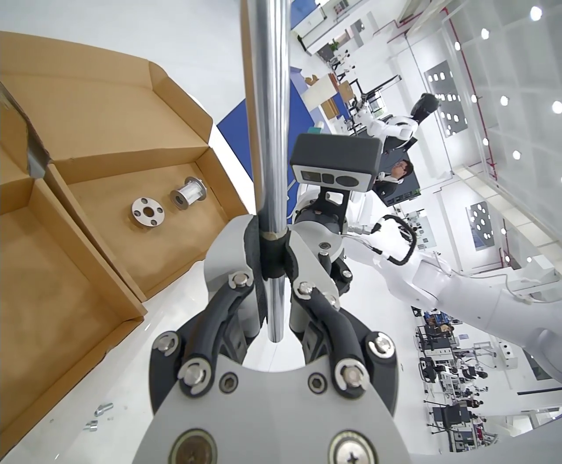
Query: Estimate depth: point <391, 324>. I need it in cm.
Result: 415.4 centimetres.
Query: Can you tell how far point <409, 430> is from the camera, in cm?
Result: 324.7 centimetres.
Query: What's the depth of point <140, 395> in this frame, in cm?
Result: 28.6 centimetres.
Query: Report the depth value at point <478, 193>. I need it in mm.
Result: 5762 millimetres.
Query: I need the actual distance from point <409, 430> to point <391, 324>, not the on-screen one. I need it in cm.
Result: 177.1 centimetres.
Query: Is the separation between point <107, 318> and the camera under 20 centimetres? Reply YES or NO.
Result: NO.
